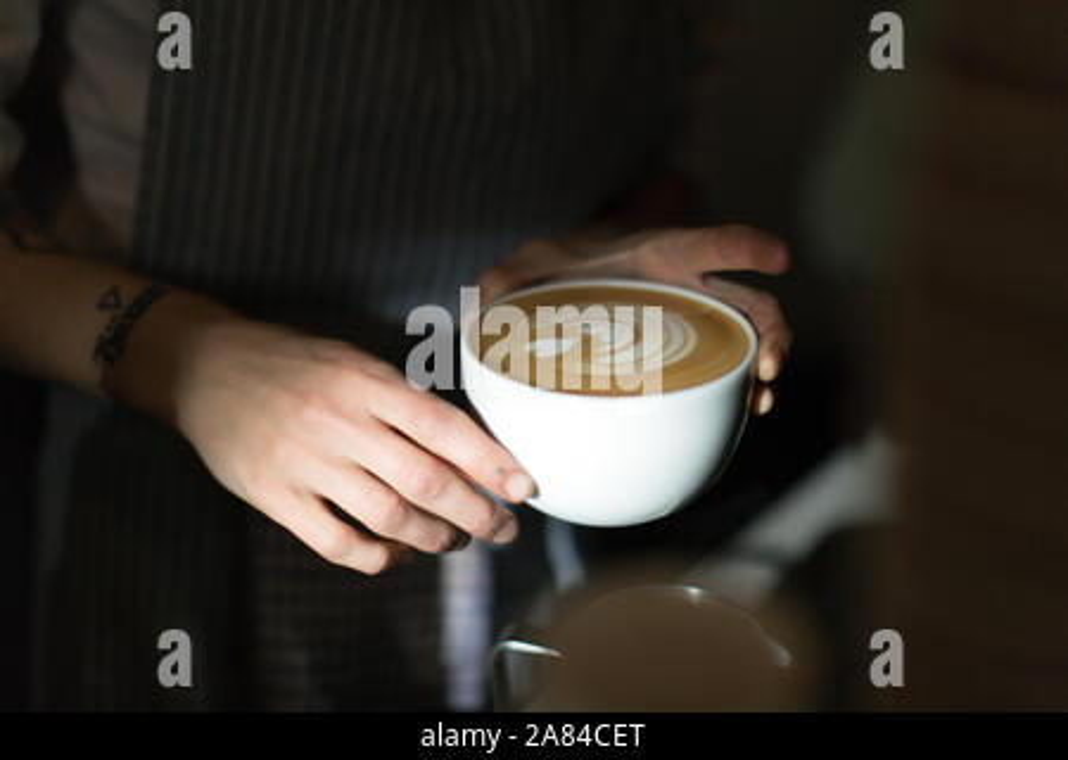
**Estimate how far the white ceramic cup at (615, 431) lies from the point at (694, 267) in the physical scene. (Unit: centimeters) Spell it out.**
fourteen centimetres

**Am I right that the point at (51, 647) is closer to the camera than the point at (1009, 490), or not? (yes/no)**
no

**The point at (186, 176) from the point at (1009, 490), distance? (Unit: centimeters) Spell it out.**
forty-four centimetres

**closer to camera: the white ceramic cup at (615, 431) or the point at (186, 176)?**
the white ceramic cup at (615, 431)

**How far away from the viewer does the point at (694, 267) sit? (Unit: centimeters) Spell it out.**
sixty-seven centimetres

